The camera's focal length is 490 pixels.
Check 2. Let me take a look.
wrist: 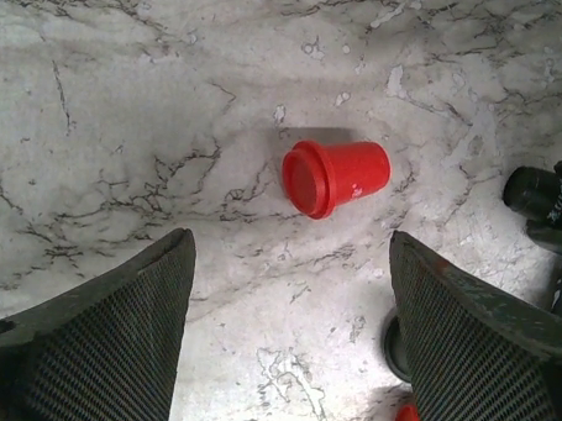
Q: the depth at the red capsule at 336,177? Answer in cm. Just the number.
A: 20.8
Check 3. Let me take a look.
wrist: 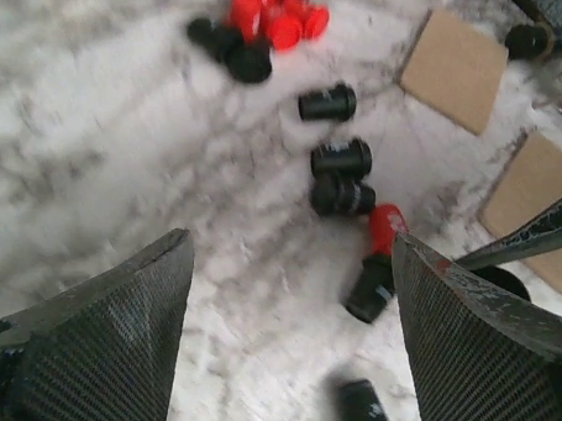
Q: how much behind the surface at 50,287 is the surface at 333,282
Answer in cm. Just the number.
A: 5.5
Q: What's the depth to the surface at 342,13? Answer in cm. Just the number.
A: 49.7
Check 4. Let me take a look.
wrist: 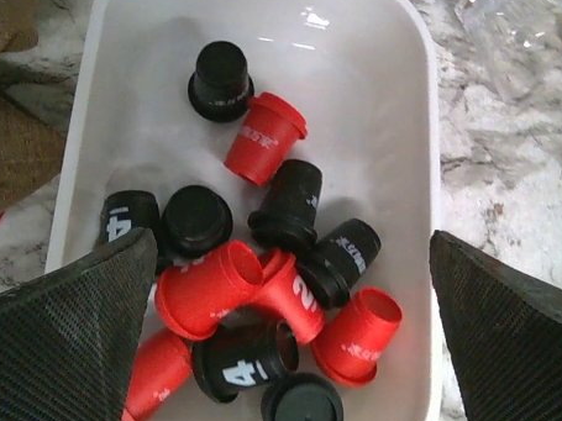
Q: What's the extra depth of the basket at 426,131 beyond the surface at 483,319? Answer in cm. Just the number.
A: 12.0
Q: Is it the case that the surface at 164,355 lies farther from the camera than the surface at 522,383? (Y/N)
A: Y
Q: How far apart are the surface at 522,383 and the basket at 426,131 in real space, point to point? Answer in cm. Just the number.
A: 15.7
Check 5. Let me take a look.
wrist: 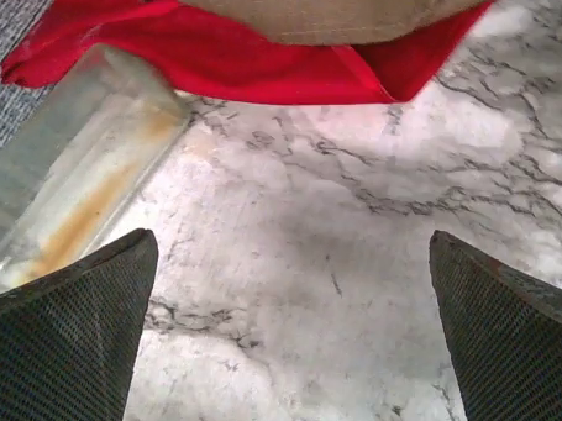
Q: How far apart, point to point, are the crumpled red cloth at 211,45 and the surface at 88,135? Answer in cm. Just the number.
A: 9.0
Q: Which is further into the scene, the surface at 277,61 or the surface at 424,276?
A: surface at 277,61
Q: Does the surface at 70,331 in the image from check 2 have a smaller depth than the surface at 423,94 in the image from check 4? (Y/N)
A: Y
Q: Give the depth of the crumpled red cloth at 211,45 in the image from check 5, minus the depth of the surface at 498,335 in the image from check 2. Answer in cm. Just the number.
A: 20.2
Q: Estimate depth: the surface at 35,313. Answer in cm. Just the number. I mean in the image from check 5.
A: 8.7
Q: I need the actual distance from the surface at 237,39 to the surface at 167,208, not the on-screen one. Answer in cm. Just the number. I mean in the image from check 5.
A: 10.4
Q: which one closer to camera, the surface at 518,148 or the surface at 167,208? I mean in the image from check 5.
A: surface at 518,148
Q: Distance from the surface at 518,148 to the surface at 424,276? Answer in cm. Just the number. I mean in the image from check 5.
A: 7.2
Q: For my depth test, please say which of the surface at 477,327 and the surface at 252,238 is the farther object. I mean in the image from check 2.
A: surface at 252,238
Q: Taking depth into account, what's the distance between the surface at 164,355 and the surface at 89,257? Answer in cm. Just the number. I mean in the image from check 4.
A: 11.7
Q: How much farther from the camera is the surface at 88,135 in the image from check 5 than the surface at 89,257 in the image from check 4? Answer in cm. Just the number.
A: 16.7
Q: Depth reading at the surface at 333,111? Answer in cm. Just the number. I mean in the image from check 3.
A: 40.1
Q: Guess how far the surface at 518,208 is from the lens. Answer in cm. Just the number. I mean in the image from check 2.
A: 24.9
